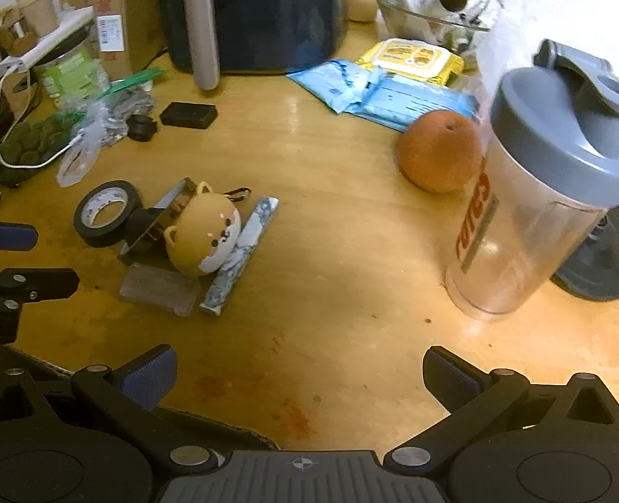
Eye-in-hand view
Question: How distant is point (489, 58) from point (514, 349)?
A: 43.7 cm
B: 72.6 cm
C: 26.3 cm
D: 120.6 cm
Answer: C: 26.3 cm

Question: Which has the larger distance to the camera, point (514, 349) or point (377, 256)?
A: point (377, 256)
B: point (514, 349)
Answer: A: point (377, 256)

Question: What's farther from the viewpoint: point (568, 96) or point (487, 137)?
A: point (487, 137)
B: point (568, 96)
Answer: A: point (487, 137)

Question: What's the camera's distance to point (589, 52)?
A: 43.3 cm
B: 28.7 cm
C: 65.3 cm
D: 19.0 cm
Answer: B: 28.7 cm

Question: Depth of point (90, 59) from the viewer?
A: 22.7 cm
B: 44.0 cm
Answer: B: 44.0 cm

Question: Estimate how far from the lens point (489, 58) is.
A: 29.7 cm
B: 42.7 cm
C: 61.6 cm
D: 88.7 cm
Answer: A: 29.7 cm

Question: Please give distance of point (90, 59) from point (589, 52).
A: 118.6 cm
B: 65.8 cm
C: 385.7 cm
D: 213.9 cm
Answer: B: 65.8 cm

